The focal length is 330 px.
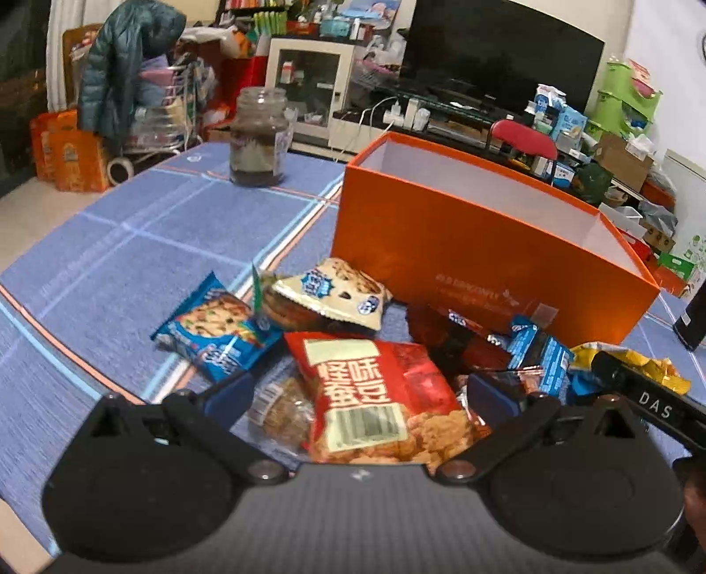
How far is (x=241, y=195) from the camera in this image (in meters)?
0.382

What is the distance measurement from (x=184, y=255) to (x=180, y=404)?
0.233 meters

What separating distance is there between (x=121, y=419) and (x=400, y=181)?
0.676 ft

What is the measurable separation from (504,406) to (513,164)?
1.551 metres

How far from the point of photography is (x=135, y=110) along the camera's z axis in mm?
940

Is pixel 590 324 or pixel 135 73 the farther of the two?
pixel 135 73

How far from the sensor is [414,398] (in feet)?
0.455

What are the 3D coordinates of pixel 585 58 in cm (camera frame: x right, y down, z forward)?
(113.7, -120.0, 106.4)

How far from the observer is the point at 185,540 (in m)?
0.036

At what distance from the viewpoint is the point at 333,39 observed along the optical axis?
1281 millimetres

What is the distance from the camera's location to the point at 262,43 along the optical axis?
1327 millimetres

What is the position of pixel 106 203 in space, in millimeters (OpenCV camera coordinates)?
(-340, -118, 322)

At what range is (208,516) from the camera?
0.042 metres

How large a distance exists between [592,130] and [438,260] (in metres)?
1.908

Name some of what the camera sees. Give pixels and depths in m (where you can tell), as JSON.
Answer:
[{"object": "red packet", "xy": [379, 392], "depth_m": 0.139}, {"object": "open orange box", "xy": [441, 230], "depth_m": 0.227}, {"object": "yellow packet", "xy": [653, 366]}, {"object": "glass jar", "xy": [260, 137]}, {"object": "blue cookie packet", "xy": [216, 331], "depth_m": 0.189}]

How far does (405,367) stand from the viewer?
0.505ft

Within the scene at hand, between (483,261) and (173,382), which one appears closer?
(173,382)
